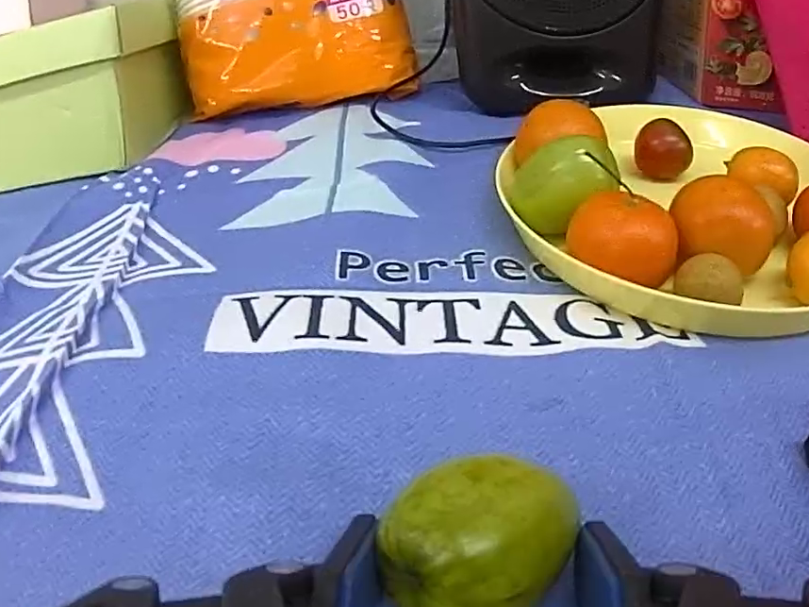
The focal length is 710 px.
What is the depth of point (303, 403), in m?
0.21
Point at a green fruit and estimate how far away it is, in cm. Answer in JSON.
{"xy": [478, 545], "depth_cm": 13.1}
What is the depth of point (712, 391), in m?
0.22
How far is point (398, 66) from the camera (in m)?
0.42
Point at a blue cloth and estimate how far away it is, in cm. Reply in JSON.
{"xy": [266, 427], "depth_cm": 20.0}
